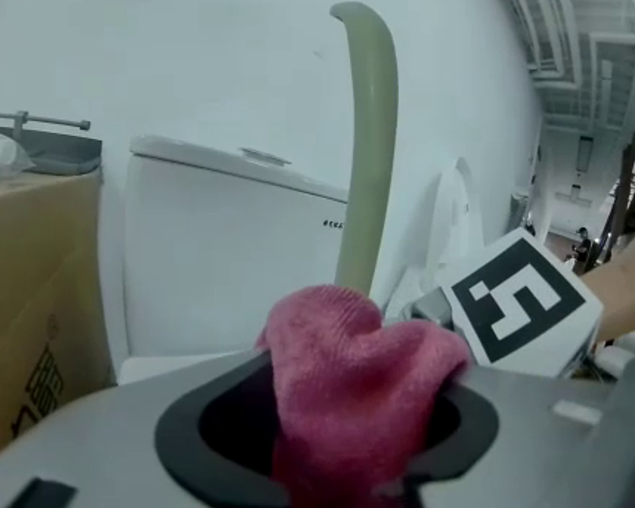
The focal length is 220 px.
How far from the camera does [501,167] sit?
49.12 inches

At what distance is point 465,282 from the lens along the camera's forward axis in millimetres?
118

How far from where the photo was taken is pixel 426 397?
0.067 meters

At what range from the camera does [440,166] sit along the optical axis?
0.831 m

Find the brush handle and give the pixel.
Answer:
(365, 142)

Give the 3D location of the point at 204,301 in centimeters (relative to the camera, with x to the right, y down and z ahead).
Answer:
(-17.0, 7.4, 31.5)

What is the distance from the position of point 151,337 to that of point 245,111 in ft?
1.549

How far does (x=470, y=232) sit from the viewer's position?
92.7cm

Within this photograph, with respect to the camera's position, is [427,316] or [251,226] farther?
[251,226]

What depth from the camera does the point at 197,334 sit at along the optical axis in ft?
1.071

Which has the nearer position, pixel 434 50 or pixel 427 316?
pixel 427 316

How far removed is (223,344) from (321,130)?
53.5 centimetres

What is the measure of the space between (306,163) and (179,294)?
1.378 ft

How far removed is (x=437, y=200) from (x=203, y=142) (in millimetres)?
763

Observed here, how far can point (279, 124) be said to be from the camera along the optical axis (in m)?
0.469

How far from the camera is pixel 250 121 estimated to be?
43.4cm

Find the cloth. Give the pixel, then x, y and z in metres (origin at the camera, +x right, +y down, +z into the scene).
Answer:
[352,408], at (0.012, 0.055, 0.071)

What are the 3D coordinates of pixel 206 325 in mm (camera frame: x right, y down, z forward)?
(-178, 117, 330)

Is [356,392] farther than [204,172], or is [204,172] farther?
[204,172]
